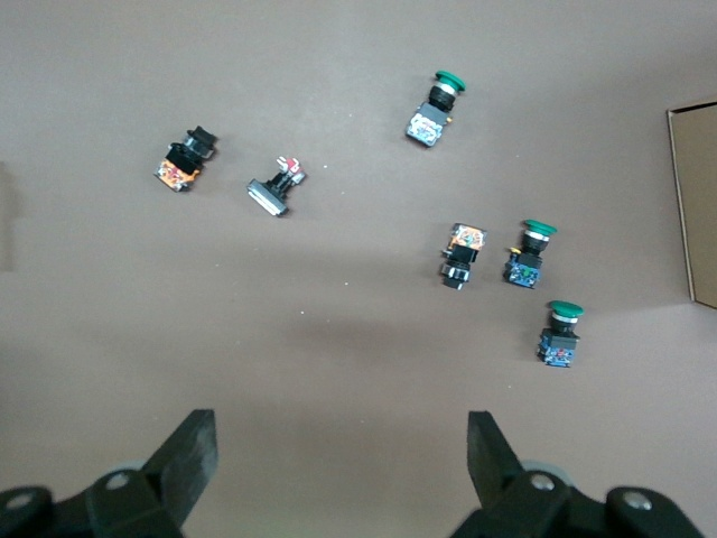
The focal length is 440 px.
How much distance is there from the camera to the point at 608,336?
1.828 ft

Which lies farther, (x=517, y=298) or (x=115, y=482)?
(x=517, y=298)

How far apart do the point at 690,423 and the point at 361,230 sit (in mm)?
517

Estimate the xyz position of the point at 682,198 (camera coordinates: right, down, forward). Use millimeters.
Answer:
(387, -86, 516)

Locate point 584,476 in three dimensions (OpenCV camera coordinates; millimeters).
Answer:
(309, 286, 596)

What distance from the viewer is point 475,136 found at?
1.664 feet

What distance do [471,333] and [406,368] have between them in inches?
3.74

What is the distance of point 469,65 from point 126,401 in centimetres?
60.4

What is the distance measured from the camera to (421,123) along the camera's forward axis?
1.585 feet

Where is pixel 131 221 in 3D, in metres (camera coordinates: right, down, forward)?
(-0.280, -0.060, 0.525)

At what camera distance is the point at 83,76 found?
1.614 ft

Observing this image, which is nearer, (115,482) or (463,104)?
(115,482)

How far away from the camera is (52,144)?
0.506m

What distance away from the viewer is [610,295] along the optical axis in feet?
1.793

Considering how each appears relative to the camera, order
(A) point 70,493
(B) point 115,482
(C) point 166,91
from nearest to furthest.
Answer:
(B) point 115,482 < (C) point 166,91 < (A) point 70,493

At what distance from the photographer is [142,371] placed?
564 mm

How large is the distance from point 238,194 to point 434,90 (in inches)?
10.09

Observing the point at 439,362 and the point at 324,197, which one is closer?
the point at 324,197

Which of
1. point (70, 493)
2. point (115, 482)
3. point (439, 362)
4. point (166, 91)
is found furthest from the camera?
point (70, 493)

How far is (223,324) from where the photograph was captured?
1.810ft

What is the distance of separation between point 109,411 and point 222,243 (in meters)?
0.282

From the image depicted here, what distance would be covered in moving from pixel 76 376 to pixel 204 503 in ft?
0.809

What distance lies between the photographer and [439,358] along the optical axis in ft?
1.844
